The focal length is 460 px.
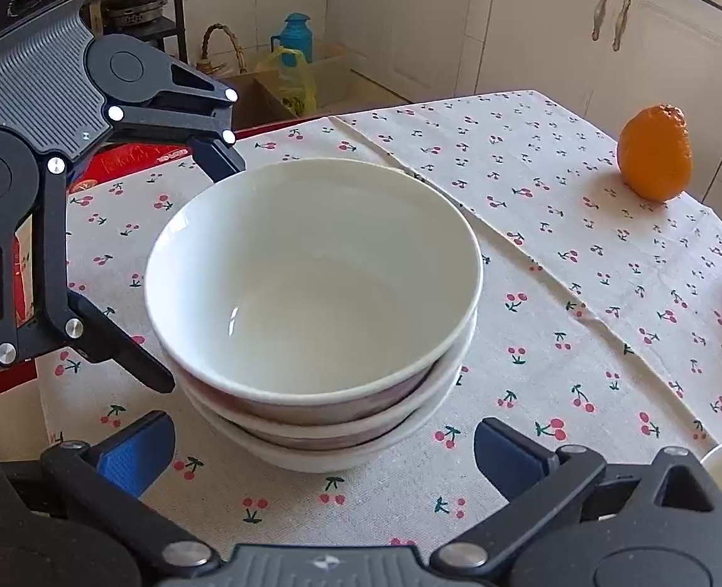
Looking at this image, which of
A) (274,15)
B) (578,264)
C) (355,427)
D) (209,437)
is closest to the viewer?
(355,427)

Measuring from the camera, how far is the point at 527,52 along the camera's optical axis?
1105 mm

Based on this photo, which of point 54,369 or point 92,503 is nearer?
point 92,503

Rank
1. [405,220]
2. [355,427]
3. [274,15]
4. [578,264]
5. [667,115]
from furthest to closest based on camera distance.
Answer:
[274,15] → [667,115] → [578,264] → [405,220] → [355,427]

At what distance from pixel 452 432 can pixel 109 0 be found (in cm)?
158.5

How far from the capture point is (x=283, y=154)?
36.6 centimetres

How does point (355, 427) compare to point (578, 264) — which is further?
point (578, 264)

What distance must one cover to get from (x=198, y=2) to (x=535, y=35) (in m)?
1.19

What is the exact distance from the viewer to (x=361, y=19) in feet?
5.25

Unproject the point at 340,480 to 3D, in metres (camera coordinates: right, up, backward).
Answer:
(-0.008, -0.078, -0.186)

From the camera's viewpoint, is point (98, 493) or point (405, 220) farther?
point (405, 220)

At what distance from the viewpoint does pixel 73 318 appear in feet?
0.47

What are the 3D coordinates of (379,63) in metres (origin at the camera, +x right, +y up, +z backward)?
(0.083, 0.873, -1.632)

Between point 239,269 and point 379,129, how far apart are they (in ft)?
0.94

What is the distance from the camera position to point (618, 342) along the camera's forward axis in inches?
10.08

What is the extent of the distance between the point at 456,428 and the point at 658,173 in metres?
0.33

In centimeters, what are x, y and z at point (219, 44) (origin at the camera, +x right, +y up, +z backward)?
(-51.0, 93.8, -151.7)

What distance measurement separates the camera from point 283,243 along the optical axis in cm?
17.9

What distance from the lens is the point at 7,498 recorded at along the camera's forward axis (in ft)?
0.18

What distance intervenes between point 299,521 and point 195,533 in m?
0.04

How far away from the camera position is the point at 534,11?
1.02 meters

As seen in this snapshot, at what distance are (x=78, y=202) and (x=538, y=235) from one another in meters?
0.34

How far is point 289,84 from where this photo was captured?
131.4 centimetres
